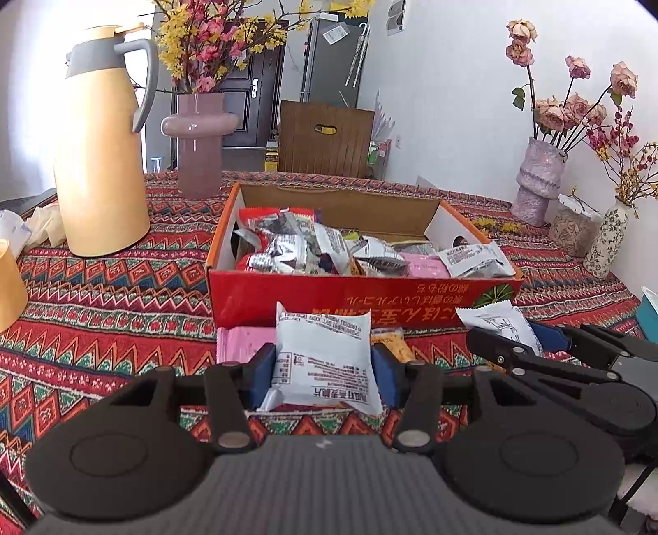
(1) In terms of depth, which comes first from the camera: the surface at (372, 312) or the surface at (413, 184)? Format: JSON
Solution: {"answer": "surface at (372, 312)"}
(2) Compare the depth of the surface at (336, 76) and the surface at (261, 286). Which is farther? Format: JSON
Solution: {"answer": "surface at (336, 76)"}
(3) Given the surface at (96, 245) and the surface at (91, 357), return the one closer to the camera. Format: JSON
Solution: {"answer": "surface at (91, 357)"}
(4) Estimate depth: the surface at (446, 216). Report lengths in centimeters. Format: JSON
Solution: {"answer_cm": 45.0}
